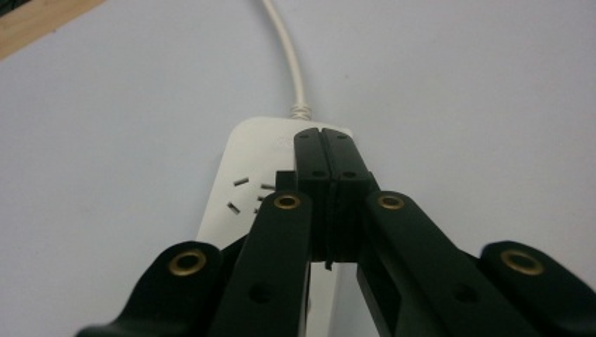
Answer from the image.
What's the camera's distance to the spot at x=316, y=311, in centimetres? 12.9 cm.
From where this photo was taken, how far away is the spot at x=541, y=94, in centimetres? 19.0 cm.
Distance from camera to the spot at x=501, y=96: does it exceed 30 cm? No.
I'm trying to tell which is farther from the camera, the spot at x=101, y=106 or the spot at x=447, y=177. The spot at x=101, y=106.
